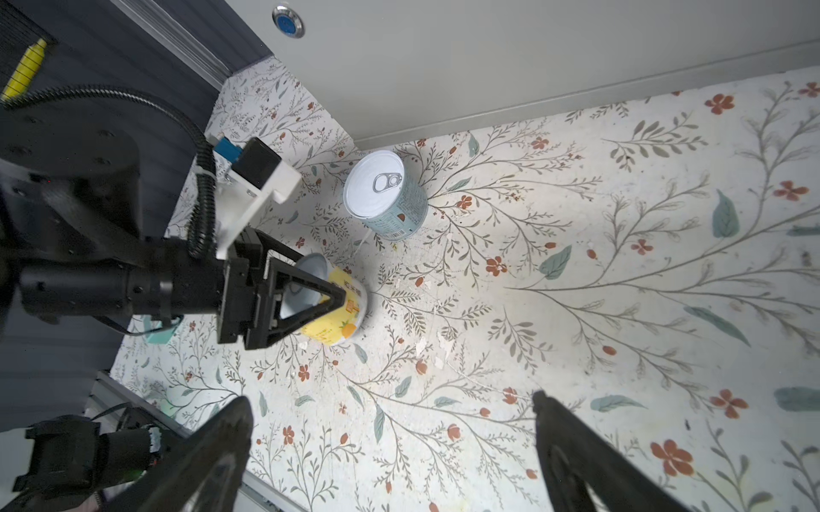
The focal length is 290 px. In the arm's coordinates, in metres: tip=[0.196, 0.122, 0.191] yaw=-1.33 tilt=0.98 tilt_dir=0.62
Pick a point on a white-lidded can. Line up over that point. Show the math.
White-lidded can: pixel (385, 199)
Where the gripper would land: (496, 395)
Gap right in the picture ≈ -0.072 m
Gap up in the picture ≈ 0.166 m
Picture right, in the arm's axes = (cos(yaw), sin(yaw)) = (cos(-1.33), sin(-1.33)) = (0.238, -0.971)
Picture up, in the arm's axes = (-sin(yaw), cos(yaw)) = (0.971, 0.238)
Move = gap right × picture right + gap up × picture up = -0.072 × (0.238, -0.971) + 0.166 × (0.971, 0.238) = (0.144, 0.109) m
Goal = tip + move = (0.196, 0.122) + (0.144, 0.109) = (0.340, 0.231) m
Length of the move = √(0.144² + 0.109²) = 0.181 m
Lined up to begin with (within 0.02 m)? 0.181 ≥ 0.02, so no
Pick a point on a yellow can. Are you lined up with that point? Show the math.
Yellow can: pixel (331, 327)
Where the gripper would land: (496, 395)
Gap right in the picture ≈ -0.138 m
Gap up in the picture ≈ 0.056 m
Picture right, in the arm's axes = (cos(yaw), sin(yaw)) = (cos(-1.33), sin(-1.33)) = (0.238, -0.971)
Picture up, in the arm's axes = (-sin(yaw), cos(yaw)) = (0.971, 0.238)
Move = gap right × picture right + gap up × picture up = -0.138 × (0.238, -0.971) + 0.056 × (0.971, 0.238) = (0.022, 0.147) m
Goal = tip + move = (0.196, 0.122) + (0.022, 0.147) = (0.218, 0.269) m
Length of the move = √(0.022² + 0.147²) = 0.149 m
Lined up (within 0.02 m)? 0.149 ≥ 0.02, so no
